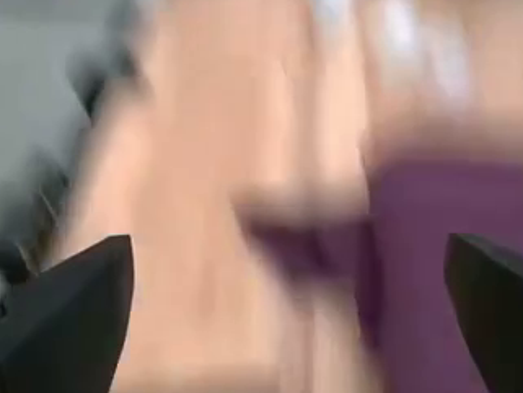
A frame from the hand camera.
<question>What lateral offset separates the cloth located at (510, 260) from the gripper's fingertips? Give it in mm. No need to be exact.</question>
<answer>Looks like 35 millimetres to the right.</answer>
